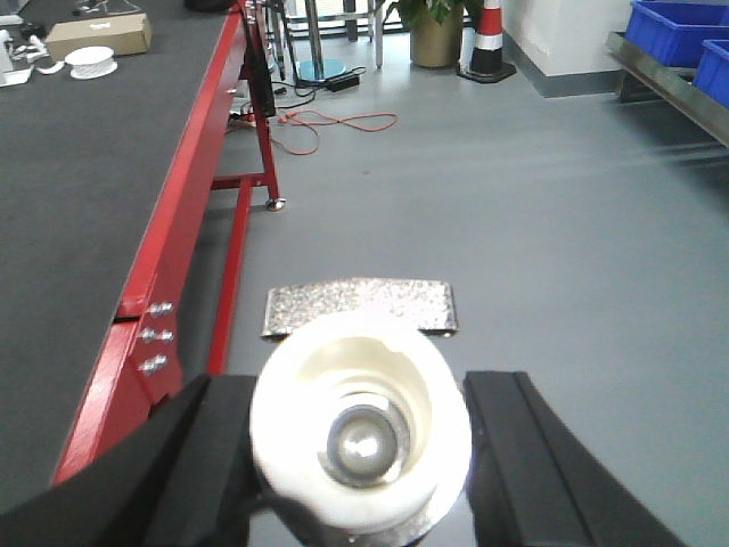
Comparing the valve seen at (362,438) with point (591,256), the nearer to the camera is the valve seen at (362,438).
